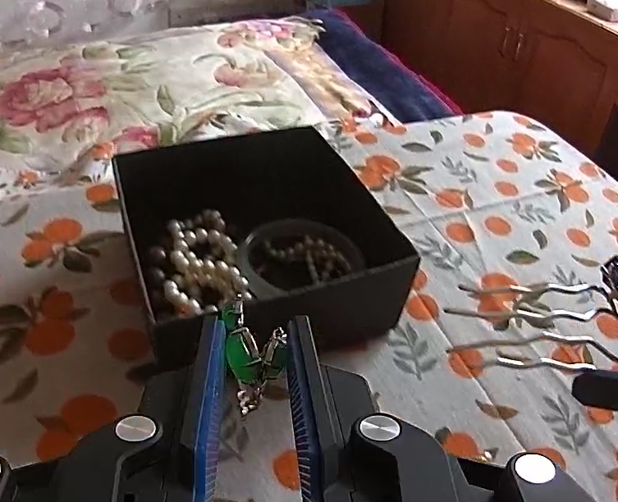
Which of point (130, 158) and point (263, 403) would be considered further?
point (130, 158)

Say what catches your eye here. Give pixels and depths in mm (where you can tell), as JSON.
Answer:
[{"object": "dark bangle", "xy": [304, 256]}, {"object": "open black box", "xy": [341, 289], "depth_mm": 222}, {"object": "green-stone earring", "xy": [246, 360], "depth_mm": 129}, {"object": "wooden cabinet", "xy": [546, 51], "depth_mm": 1313}, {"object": "pearl necklace", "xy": [197, 260]}]

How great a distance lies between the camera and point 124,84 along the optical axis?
103.6cm

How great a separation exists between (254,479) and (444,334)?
0.133 meters

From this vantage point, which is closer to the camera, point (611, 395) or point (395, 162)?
point (611, 395)

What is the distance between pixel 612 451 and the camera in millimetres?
223

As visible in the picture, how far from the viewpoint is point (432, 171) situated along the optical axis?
15.51 inches

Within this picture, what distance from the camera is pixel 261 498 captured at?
199 millimetres

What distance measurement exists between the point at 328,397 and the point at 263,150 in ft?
0.765

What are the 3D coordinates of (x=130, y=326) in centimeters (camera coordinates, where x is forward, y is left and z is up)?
(25.5, 9.4, -4.2)

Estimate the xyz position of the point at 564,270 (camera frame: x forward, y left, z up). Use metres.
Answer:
(0.325, -0.181, -0.017)

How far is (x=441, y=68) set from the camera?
1.726 metres

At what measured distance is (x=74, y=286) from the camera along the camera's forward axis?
26.9 centimetres

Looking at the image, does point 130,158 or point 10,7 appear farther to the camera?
point 10,7

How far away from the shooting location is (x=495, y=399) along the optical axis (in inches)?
9.73

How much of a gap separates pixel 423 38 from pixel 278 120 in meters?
1.069

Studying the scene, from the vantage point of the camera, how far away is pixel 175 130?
35.44 inches

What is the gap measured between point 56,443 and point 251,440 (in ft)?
0.297
